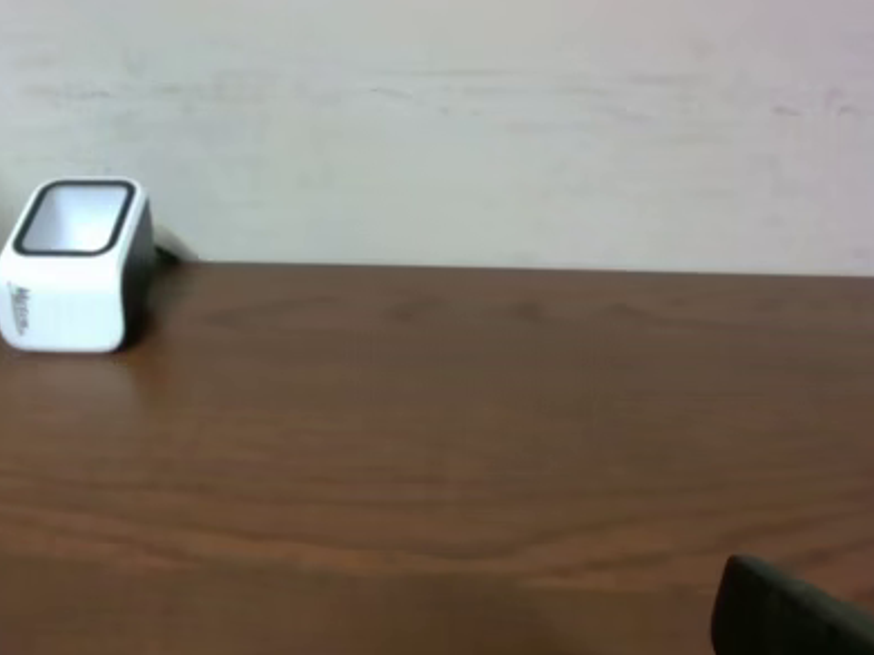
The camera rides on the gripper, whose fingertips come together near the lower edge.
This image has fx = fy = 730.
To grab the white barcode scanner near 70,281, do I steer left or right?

Left

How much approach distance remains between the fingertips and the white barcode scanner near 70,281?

366 millimetres

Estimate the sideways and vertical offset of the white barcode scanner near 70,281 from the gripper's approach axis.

170 millimetres left, 67 millimetres down

